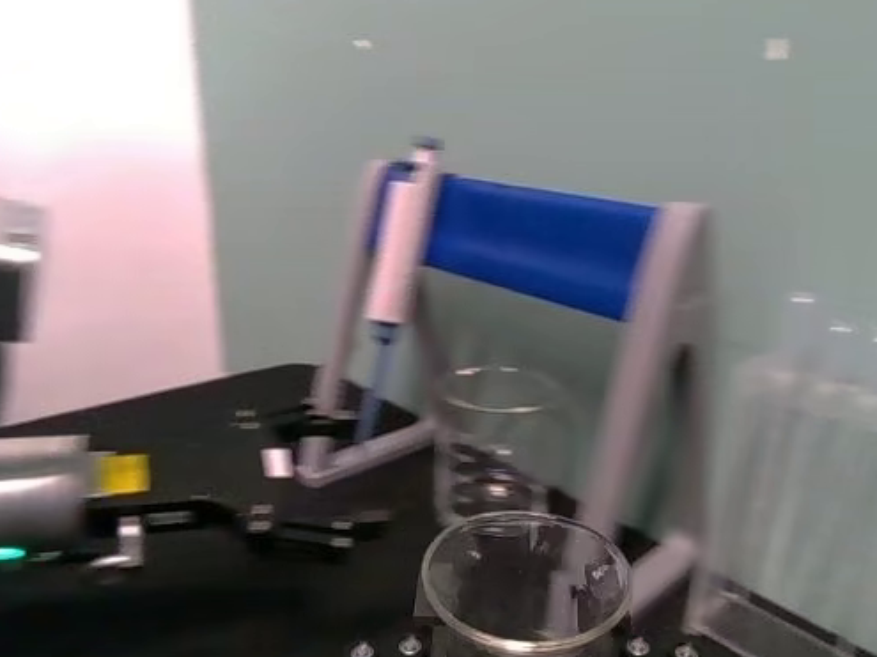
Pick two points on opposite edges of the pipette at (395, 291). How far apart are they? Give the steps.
Physical size ≈ 3.3 cm
Edge pixels: (369, 286), (413, 295)
Apparent size = √((413 - 369)² + (295 - 286)²) = 45 px
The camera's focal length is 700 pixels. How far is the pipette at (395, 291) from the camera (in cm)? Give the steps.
Depth = focal length × physical size / apparent size = 700 × 3.3 / 45 = 51.3 cm
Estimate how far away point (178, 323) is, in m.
1.030
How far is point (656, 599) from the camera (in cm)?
47.4
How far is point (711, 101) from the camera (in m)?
0.444
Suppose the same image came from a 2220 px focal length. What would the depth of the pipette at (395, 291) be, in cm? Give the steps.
Depth = focal length × physical size / apparent size = 2220 × 3.3 / 45 = 162.8 cm
